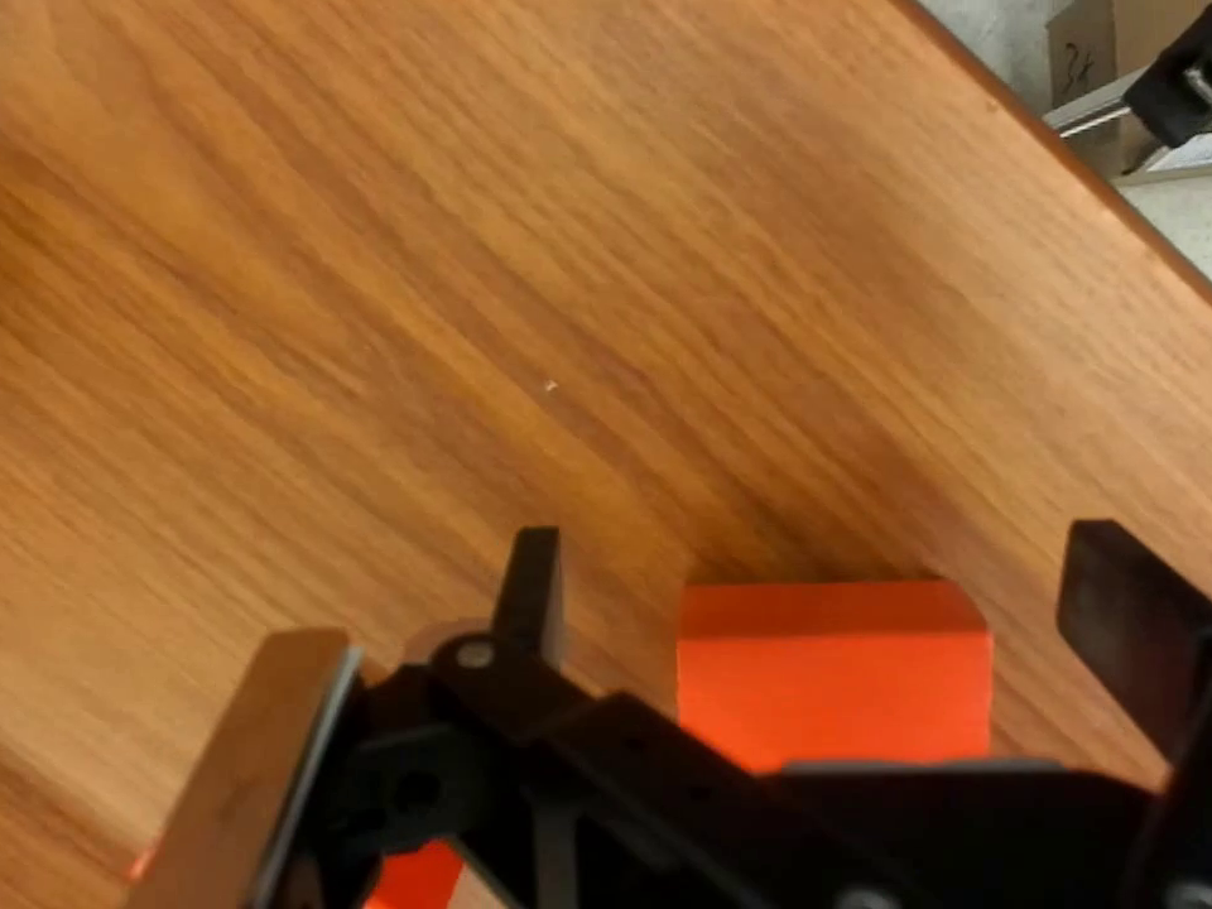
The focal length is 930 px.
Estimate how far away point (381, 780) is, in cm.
11.1
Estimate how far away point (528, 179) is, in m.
0.194
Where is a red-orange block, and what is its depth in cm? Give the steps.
Location: (831, 671)
Edge pixels: (678, 680), (991, 673)
Apparent size = sqrt((991 - 678)**2 + (680 - 673)**2) = 313 px
Actual size ~ 6.1 cm
Depth = focal length * actual size / apparent size = 930 * 6.1 / 313 = 18.1 cm
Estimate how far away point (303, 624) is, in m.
0.216
